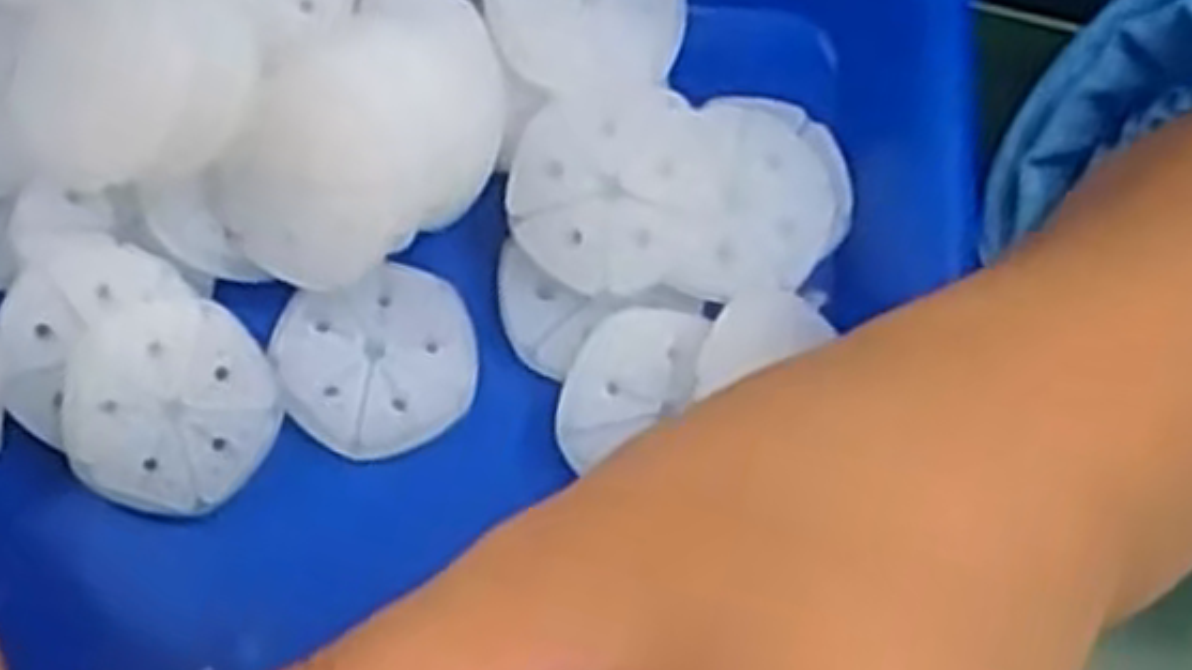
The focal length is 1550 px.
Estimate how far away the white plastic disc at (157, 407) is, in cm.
28.2
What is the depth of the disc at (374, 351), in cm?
29.3
